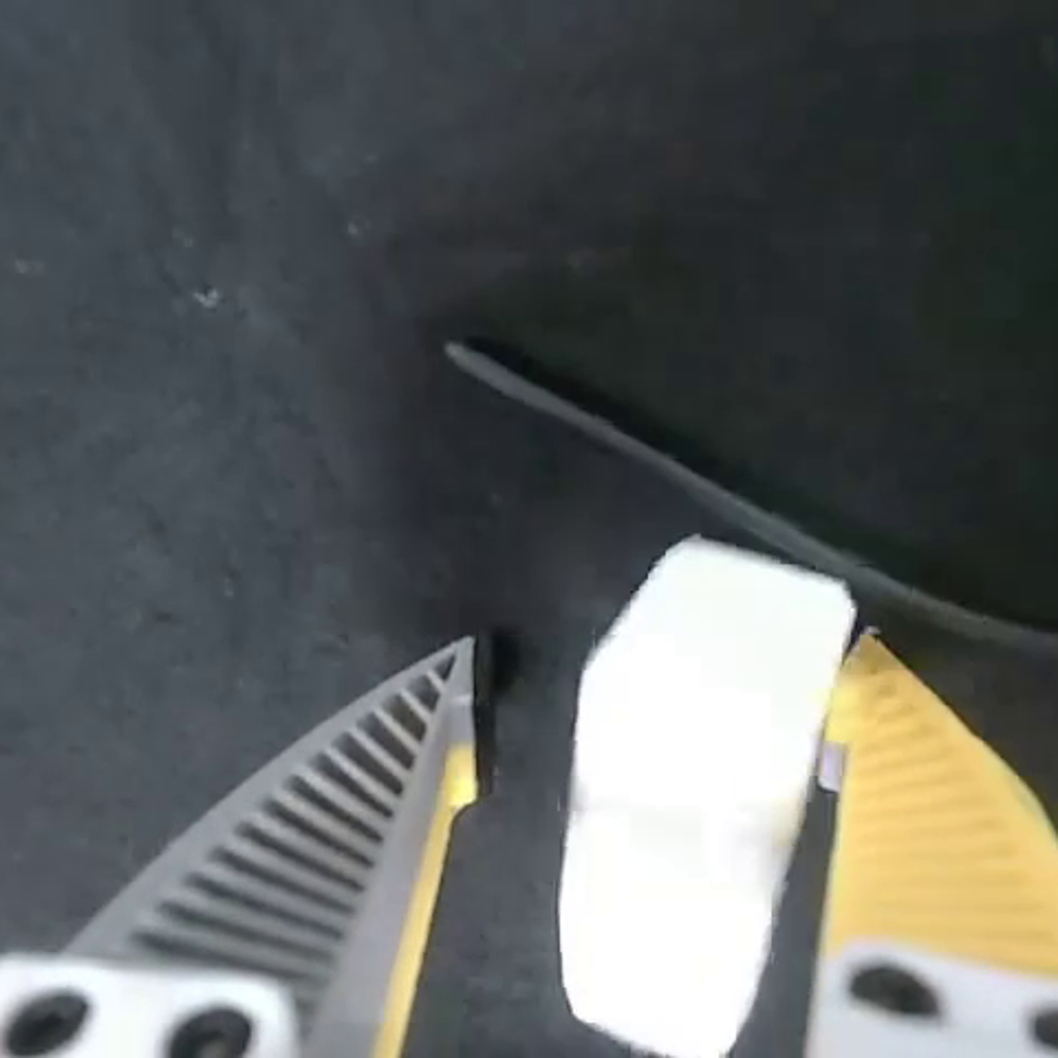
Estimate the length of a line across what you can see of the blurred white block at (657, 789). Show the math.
True size ≈ 2.2 cm
Edges: (573, 768), (800, 827)
Size in the image = √((800 - 573)² + (827 - 768)²) = 235 px
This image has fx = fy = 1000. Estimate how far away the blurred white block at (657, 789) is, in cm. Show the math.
Distance from the camera = focal length × true size / size in the image = 1000 × 2.2 / 235 = 9.4 cm
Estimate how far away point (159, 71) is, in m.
0.10
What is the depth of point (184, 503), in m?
0.11
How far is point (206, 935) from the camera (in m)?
0.08
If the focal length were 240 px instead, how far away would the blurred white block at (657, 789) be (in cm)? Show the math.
Distance from the camera = focal length × true size / size in the image = 240 × 2.2 / 235 = 2.2 cm
